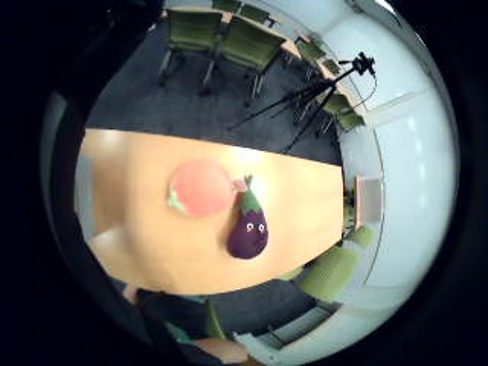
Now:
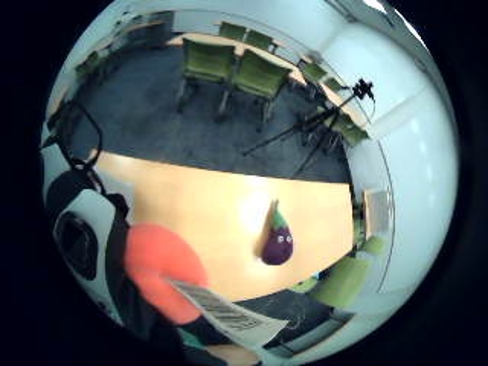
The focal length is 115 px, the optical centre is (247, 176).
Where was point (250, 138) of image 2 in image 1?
[237, 112]
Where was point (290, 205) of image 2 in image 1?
[269, 182]
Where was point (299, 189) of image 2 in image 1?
[282, 165]
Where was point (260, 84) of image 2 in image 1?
[248, 54]
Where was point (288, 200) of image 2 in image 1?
[267, 176]
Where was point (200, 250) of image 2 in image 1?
[153, 234]
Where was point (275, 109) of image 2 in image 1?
[266, 84]
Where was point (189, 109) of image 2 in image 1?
[173, 82]
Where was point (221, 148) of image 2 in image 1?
[204, 122]
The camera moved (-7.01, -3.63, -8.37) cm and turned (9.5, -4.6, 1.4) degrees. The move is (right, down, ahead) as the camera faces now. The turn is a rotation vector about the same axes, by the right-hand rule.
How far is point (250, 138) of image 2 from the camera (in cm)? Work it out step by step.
Match in image 1: (237, 112)
Lens distortion: too large to triangulate
Estimated depth ~ 137.3 cm
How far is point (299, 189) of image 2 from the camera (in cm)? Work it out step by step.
Match in image 1: (282, 165)
Lens distortion: small
With the camera's turn undone = (282, 165) rotated by (-9.5, 4.6, -1.4) degrees = (292, 183)
Shift in x = 292 - 299 = -7 px, too small to triangulate
Estimated depth ~ 46.7 cm
